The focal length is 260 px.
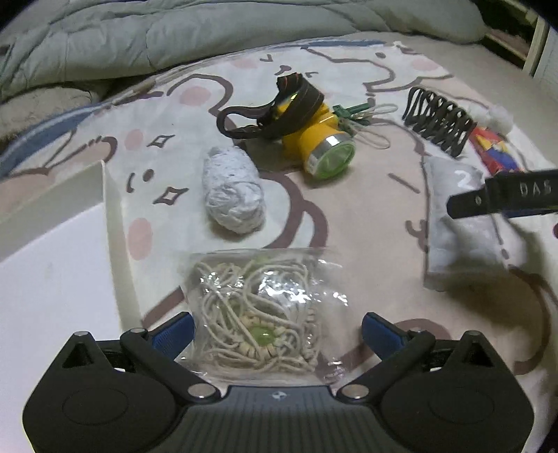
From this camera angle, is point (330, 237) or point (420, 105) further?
point (420, 105)

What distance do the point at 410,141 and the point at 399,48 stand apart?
1.241 ft

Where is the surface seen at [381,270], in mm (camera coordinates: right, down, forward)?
(77, 11, 185)

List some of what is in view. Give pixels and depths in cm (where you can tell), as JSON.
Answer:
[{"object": "dark strap", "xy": [297, 118], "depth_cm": 20.1}, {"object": "grey duvet", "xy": [139, 38]}, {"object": "white open box", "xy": [111, 208]}]

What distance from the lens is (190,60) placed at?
448 mm

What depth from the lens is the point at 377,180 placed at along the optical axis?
229 mm

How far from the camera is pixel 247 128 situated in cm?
22.0

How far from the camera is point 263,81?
12.55 inches

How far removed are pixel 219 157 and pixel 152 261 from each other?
0.103 meters

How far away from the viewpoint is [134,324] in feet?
0.502

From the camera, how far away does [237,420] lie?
0.050m

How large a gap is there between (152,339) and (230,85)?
0.356m

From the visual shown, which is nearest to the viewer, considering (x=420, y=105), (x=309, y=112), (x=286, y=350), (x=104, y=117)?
(x=286, y=350)

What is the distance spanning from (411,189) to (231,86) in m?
0.281

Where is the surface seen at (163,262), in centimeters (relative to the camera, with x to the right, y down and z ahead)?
(-9.5, 0.6, 20.0)

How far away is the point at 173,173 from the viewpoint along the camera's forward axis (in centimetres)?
25.3

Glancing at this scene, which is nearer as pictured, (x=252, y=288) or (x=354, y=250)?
(x=252, y=288)

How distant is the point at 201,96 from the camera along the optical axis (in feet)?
1.012
